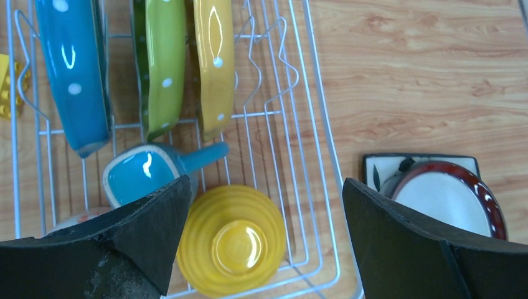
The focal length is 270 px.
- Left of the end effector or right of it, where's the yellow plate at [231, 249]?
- Left.
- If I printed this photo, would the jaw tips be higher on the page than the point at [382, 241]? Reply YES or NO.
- YES.
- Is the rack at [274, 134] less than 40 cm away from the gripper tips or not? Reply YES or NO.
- YES.
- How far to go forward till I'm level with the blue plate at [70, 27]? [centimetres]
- 7.1 cm.
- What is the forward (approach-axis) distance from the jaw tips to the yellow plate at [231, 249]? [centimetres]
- 1.0 cm.
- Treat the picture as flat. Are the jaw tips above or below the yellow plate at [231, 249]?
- Above.
